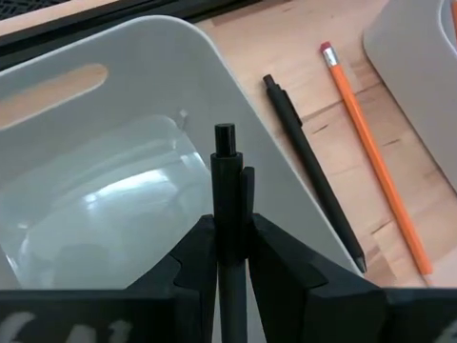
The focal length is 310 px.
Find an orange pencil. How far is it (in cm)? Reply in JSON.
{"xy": [405, 224], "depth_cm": 20.9}
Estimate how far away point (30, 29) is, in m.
0.182
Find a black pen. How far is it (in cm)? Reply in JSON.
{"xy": [276, 93], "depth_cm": 21.1}
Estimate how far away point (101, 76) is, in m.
0.146
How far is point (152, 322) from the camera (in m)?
0.036
